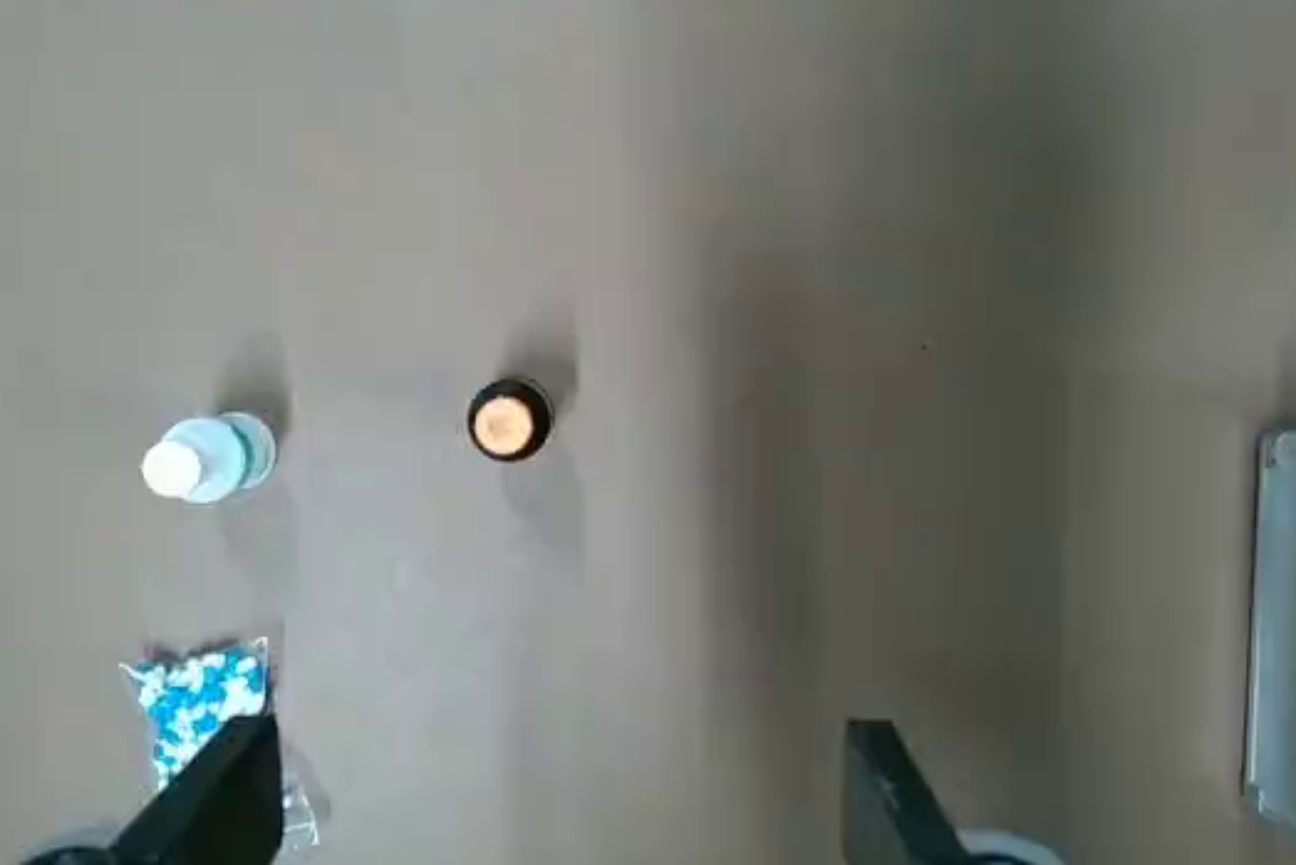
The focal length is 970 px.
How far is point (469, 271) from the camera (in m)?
0.58
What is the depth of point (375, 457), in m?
0.59
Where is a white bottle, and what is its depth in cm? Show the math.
Pixel: (221, 457)
Edges: (202, 419), (217, 502)
Apparent size = √((217 − 202)² + (502 − 419)²) = 84 px
Real size ≈ 4.5 cm
Depth = focal length × real size / apparent size = 970 × 4.5 / 84 = 52.0 cm
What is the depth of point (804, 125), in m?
0.58
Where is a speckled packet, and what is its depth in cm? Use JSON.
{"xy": [194, 692], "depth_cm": 58.1}
